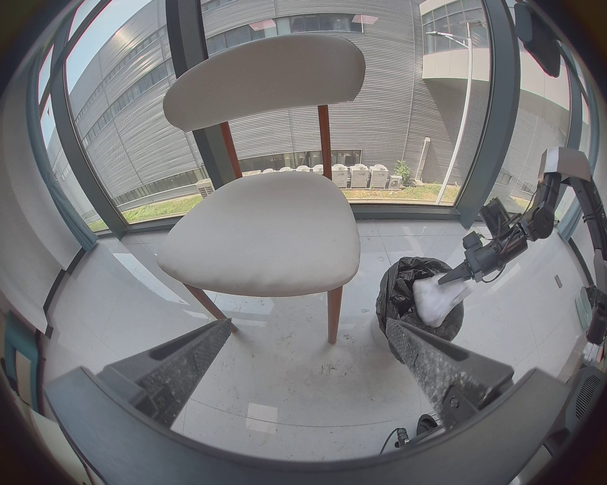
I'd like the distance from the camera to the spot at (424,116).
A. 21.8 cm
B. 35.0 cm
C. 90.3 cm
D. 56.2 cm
D. 56.2 cm
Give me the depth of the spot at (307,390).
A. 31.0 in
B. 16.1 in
B. 16.1 in
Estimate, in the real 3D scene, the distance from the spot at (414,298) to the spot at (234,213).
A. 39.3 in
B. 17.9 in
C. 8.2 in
B. 17.9 in
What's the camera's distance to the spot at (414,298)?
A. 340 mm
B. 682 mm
A. 340 mm
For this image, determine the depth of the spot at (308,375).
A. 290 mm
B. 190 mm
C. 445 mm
C. 445 mm
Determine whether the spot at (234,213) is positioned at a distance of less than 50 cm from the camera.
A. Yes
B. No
A. Yes
